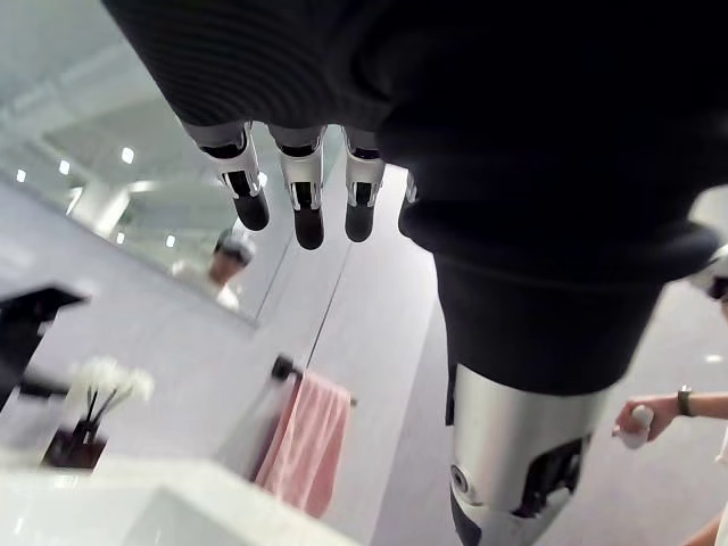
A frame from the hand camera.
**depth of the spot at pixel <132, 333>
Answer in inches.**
~24.7 inches

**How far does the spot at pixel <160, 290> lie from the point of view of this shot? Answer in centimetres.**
~66.9 centimetres

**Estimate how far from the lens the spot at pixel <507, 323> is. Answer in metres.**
~0.067 metres

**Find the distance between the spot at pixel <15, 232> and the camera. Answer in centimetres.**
~52.0 centimetres

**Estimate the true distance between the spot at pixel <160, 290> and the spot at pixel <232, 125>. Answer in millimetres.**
~696 millimetres

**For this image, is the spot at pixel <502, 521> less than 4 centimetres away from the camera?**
no

